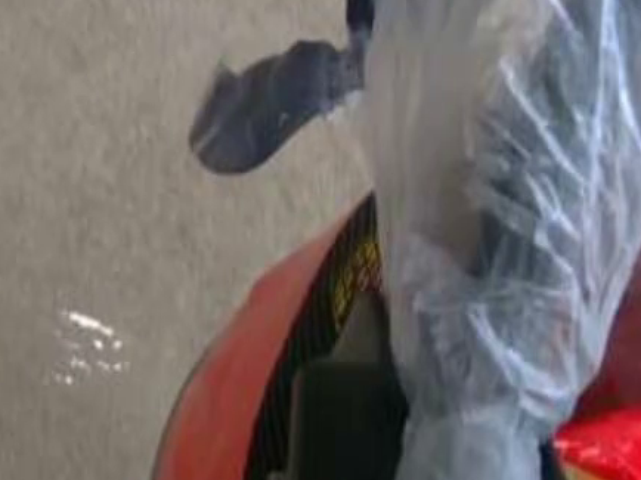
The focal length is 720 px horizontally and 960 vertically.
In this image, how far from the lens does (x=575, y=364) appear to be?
9.1 cm

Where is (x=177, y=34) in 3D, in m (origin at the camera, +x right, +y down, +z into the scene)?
(-0.116, -0.125, 0.611)

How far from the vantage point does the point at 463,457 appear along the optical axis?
8.6 cm

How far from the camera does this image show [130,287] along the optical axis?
0.52m

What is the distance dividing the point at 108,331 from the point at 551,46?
446 mm

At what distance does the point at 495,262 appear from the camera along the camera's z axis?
8.8 cm

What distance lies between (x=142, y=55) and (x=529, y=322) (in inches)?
20.85

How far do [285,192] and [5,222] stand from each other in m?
0.26

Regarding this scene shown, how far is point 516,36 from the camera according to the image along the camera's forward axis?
0.09m

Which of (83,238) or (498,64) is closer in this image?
(498,64)

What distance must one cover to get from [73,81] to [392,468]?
47.5cm

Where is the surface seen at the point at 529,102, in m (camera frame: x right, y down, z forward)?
(0.025, -0.012, 0.088)

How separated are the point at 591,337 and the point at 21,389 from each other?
416 mm

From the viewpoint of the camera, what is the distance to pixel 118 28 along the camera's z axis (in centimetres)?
57.0

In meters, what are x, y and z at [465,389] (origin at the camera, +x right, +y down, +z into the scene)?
(0.018, 0.014, 0.087)

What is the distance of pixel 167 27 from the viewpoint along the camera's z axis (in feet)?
1.99

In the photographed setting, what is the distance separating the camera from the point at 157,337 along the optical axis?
520 millimetres

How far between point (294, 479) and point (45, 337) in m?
0.40

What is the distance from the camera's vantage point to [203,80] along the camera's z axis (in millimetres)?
616
